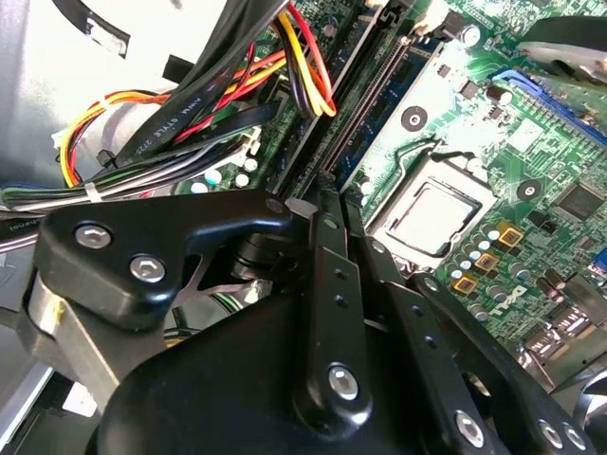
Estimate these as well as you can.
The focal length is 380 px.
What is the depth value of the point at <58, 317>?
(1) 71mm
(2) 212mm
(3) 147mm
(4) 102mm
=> (1) 71mm
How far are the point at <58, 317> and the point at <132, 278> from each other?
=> 18mm
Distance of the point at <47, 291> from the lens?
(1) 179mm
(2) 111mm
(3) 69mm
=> (3) 69mm
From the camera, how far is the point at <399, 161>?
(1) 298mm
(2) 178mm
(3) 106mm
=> (2) 178mm
